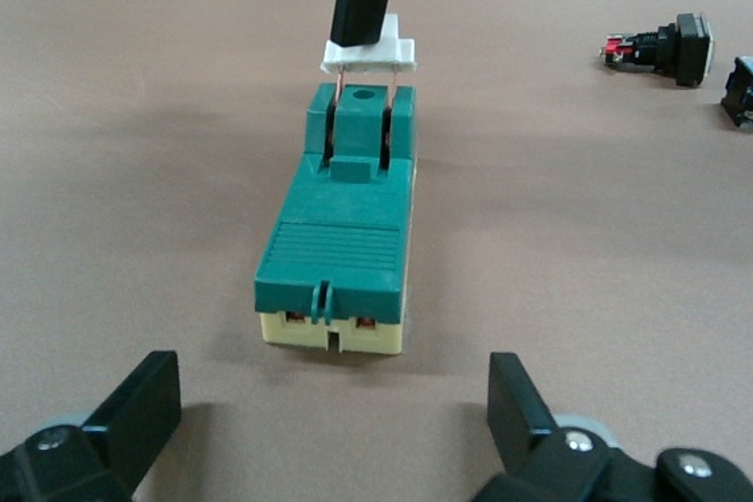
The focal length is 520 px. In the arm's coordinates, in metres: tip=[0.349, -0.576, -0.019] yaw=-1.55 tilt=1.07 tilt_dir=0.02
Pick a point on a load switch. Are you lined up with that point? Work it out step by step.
Load switch: pixel (334, 242)
Spot straight below the gripper: (335, 383)
Gap right in the picture ≈ 0.000 m
Gap up in the picture ≈ 0.023 m
Picture right, in the arm's axes = (cos(yaw), sin(yaw)) = (cos(-1.55), sin(-1.55)) = (0.021, -1.000)
Picture up, in the arm's axes = (-sin(yaw), cos(yaw)) = (1.000, 0.021)
Move = gap right × picture right + gap up × picture up = 0.000 × (0.021, -1.000) + 0.023 × (1.000, 0.021) = (0.023, 0.000) m
Goal = tip + move = (0.349, -0.576) + (0.023, 0.000) = (0.372, -0.576) m
Length of the move = √(0.023² + 0.000²) = 0.023 m
Lined up (within 0.02 m)? 0.023 ≥ 0.02, so no
